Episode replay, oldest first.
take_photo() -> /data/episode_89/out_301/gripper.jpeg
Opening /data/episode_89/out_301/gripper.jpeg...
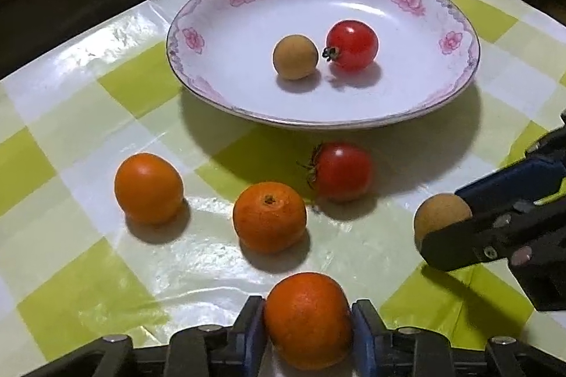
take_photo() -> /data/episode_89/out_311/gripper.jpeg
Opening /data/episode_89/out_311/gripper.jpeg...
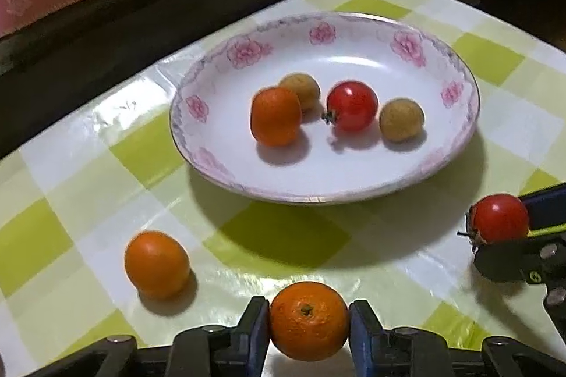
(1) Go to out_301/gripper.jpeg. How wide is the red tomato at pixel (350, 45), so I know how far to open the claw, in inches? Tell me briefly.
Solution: I'd say 1.2 inches.
